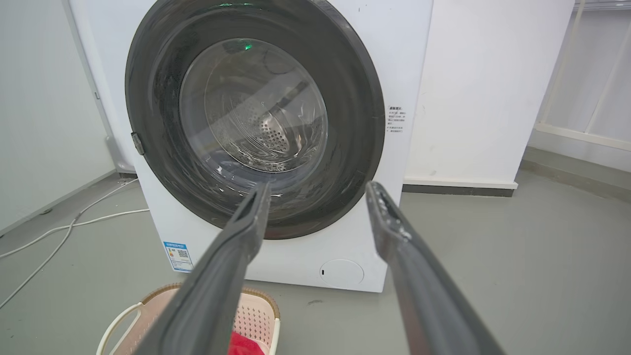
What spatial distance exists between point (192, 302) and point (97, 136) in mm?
1538

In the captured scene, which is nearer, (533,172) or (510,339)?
(510,339)

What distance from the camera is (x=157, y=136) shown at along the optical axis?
0.485 metres

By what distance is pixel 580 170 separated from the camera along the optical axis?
1.162 m

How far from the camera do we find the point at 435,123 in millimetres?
989

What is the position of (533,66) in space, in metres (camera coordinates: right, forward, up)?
(0.807, 0.850, 0.394)

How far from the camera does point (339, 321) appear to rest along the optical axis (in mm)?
618

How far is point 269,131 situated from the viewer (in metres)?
0.512

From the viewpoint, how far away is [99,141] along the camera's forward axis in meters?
1.183

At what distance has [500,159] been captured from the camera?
102.2 centimetres

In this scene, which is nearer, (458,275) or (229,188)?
(229,188)

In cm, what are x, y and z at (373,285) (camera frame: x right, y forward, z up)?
(16.4, 65.2, -30.3)

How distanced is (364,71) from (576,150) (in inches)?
58.46

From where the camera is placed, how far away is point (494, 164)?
103.6 centimetres

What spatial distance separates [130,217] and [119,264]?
1.012ft

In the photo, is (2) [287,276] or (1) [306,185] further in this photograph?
(2) [287,276]

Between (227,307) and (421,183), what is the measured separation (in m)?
1.180

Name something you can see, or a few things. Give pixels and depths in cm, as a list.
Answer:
- basket (257, 315): 53.9 cm
